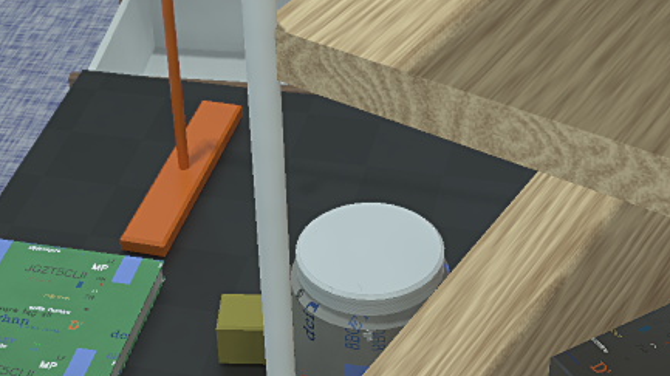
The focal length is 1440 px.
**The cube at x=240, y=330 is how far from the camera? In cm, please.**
approx. 82.0 cm

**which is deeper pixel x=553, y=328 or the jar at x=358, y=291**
the jar at x=358, y=291

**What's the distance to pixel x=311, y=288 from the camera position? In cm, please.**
approx. 75.6 cm

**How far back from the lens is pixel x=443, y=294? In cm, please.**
approx. 58.5 cm

